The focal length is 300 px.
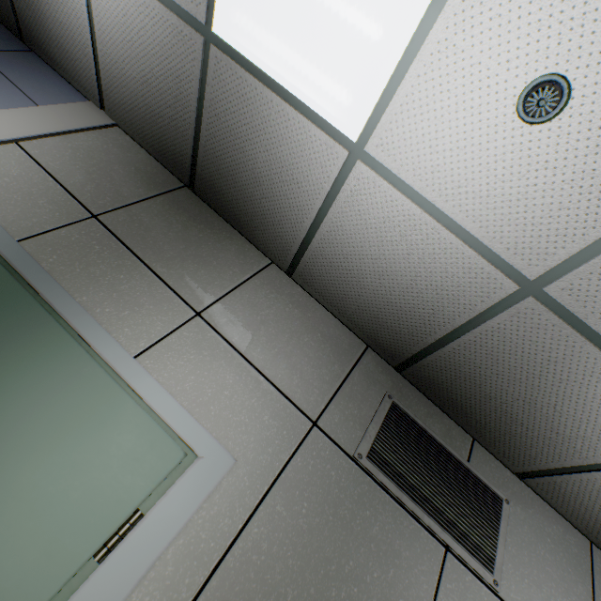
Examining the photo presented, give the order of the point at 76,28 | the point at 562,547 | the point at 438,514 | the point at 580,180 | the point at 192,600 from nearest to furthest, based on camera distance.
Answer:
the point at 580,180 → the point at 192,600 → the point at 438,514 → the point at 562,547 → the point at 76,28

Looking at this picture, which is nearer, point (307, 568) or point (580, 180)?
point (580, 180)

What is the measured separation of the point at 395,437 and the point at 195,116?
232cm

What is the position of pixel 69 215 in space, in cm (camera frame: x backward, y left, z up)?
(-182, 140, 51)

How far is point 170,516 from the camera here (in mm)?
1214

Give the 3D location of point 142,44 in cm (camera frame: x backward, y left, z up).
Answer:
(-182, 96, 155)

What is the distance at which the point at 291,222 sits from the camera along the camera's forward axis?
1895 mm

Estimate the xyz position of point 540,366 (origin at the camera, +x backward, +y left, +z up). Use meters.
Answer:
(-1.48, -1.18, -0.33)

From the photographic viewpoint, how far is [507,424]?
178 cm

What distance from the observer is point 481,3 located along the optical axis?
965mm

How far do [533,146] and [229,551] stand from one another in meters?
1.95

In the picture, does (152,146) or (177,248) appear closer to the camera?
(177,248)

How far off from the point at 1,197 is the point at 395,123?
2170 millimetres

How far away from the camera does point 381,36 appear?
3.78 feet

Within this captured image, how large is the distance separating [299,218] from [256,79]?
73 cm

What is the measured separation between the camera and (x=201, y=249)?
204cm

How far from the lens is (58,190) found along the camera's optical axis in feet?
6.19

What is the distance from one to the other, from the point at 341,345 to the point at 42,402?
1572mm

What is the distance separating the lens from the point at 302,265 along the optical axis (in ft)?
6.69

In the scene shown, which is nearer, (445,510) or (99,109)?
(445,510)

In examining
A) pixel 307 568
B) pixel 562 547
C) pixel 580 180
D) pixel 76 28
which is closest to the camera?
pixel 580 180

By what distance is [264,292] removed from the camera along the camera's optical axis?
6.69 ft

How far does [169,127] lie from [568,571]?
3707mm
